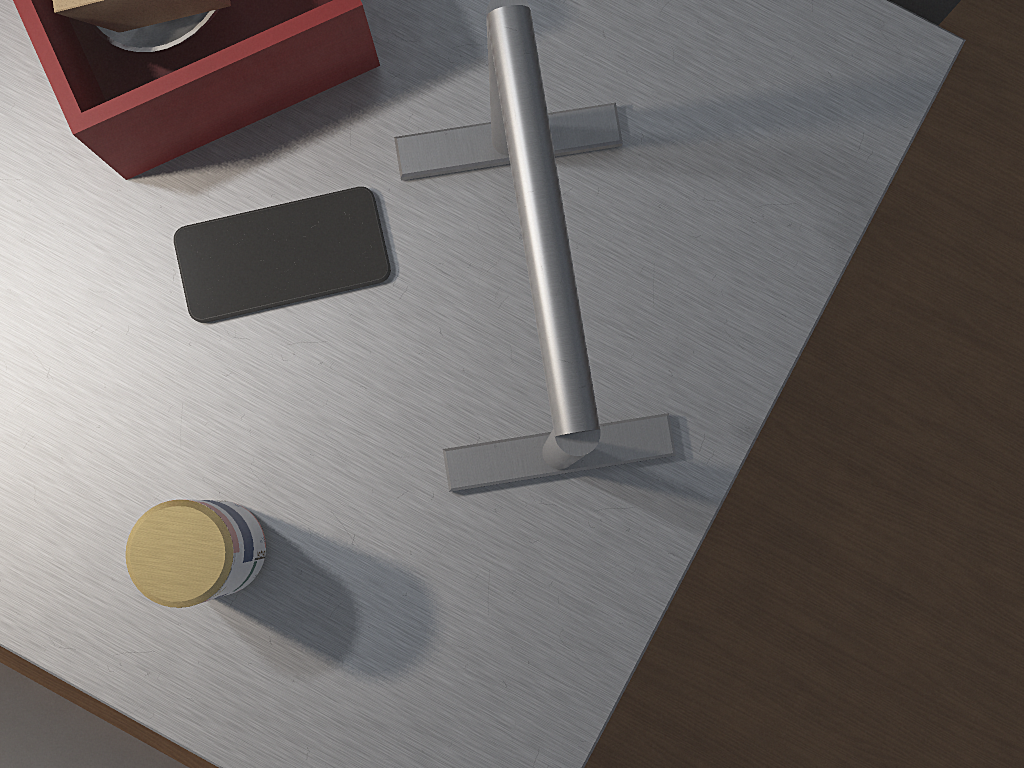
line length the phone at x=281, y=254 to the can at x=194, y=551	23.6 centimeters
the can at x=194, y=551 distance to camera	83.0 centimeters
the phone at x=281, y=254 range from camera	96.2 centimeters
